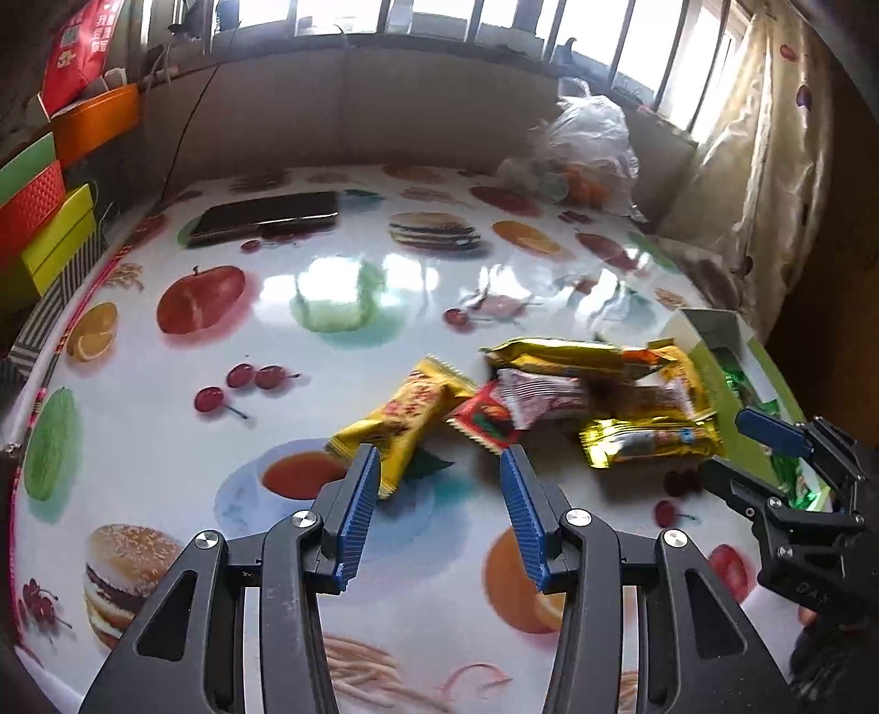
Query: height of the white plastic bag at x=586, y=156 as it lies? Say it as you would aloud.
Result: seventeen centimetres
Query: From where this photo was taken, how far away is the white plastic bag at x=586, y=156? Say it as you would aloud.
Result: thirty-eight centimetres
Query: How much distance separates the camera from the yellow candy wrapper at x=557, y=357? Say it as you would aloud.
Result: nineteen centimetres
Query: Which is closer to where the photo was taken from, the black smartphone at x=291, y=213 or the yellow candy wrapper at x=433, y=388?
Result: the yellow candy wrapper
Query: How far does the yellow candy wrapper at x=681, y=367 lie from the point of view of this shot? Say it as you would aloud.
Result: twenty-two centimetres
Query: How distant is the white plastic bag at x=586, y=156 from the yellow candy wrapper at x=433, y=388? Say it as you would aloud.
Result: forty-three centimetres
